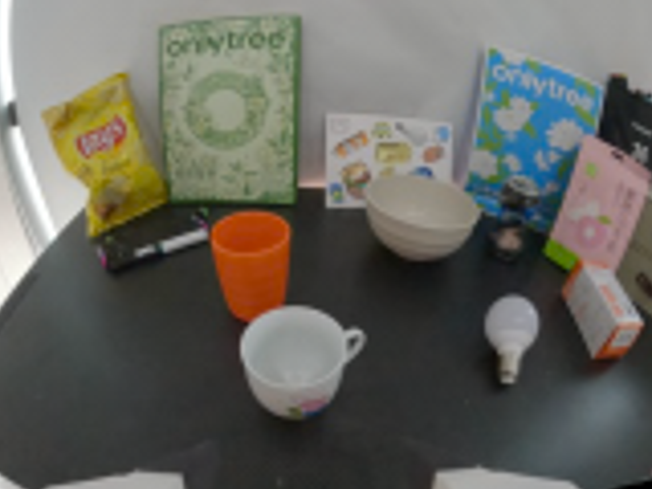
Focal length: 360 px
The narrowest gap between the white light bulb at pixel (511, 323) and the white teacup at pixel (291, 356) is 11.9 cm.
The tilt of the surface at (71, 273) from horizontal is 0°.
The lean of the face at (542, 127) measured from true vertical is 1°.
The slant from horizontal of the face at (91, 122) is 70°.
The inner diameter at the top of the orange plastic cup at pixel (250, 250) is 6.6 cm.
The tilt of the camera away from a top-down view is 56°.
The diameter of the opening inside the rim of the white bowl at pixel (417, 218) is 13.8 cm.
